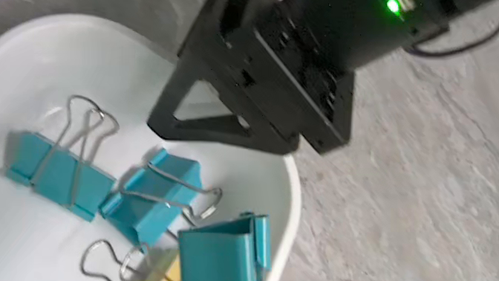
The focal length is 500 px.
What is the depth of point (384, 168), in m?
0.357
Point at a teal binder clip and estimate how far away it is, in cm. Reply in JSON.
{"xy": [46, 166], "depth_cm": 26.4}
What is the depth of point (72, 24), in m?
0.246
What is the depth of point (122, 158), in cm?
29.1
